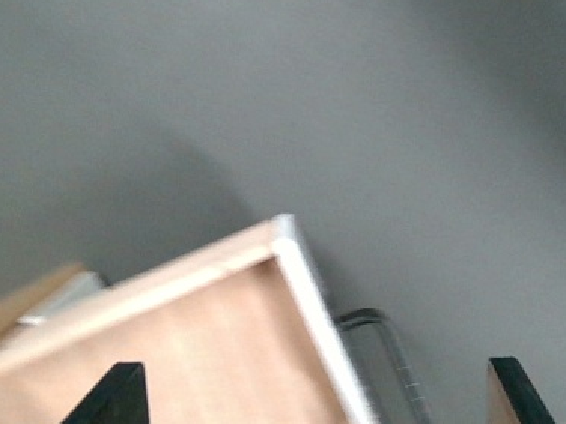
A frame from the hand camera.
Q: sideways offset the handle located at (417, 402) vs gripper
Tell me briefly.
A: Probably 6.7 centimetres to the right.
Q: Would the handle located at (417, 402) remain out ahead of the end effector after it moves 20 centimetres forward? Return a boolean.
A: true
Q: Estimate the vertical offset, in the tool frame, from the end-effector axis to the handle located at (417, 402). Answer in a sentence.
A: Shift 18.2 centimetres down to line up.
